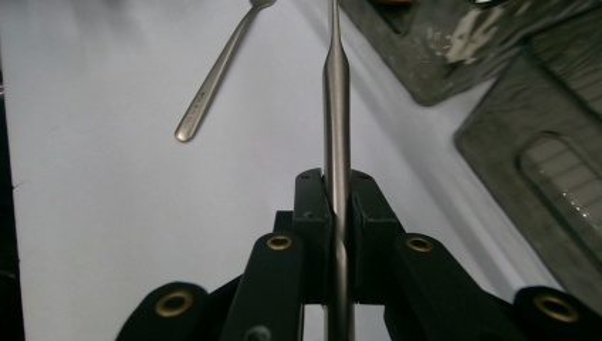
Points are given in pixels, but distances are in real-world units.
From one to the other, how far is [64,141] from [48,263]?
8.4 centimetres

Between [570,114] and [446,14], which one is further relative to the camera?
[446,14]

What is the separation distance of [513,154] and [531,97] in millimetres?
32

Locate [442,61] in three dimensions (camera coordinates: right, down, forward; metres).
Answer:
(0.077, -0.060, 0.166)

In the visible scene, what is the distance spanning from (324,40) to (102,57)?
0.573 ft

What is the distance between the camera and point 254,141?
20.1 cm

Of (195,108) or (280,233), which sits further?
(195,108)

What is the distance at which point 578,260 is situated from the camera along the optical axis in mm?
139

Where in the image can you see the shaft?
(337, 85)

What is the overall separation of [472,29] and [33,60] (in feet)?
1.027

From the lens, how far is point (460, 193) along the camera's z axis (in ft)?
0.584

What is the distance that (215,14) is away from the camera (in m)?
0.251

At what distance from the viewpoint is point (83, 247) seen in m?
0.180

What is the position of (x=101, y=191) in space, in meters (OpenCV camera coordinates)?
(-0.126, 0.012, 0.194)

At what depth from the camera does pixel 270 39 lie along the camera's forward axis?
9.28 inches

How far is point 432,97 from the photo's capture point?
0.194 metres

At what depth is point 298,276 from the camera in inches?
2.38

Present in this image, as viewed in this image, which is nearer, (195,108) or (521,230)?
(521,230)
